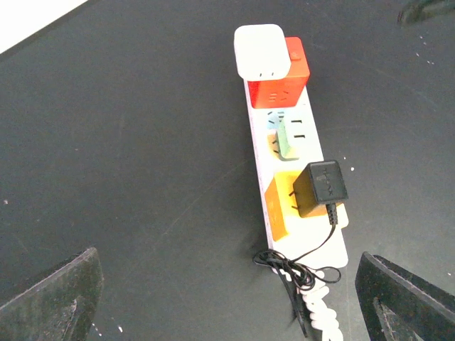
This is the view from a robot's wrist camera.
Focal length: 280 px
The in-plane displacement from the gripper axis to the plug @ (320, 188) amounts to 7 cm to the right and 3 cm down.
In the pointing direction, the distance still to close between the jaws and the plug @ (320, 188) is 11 cm.
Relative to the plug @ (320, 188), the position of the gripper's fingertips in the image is lower.
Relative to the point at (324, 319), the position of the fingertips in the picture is higher.
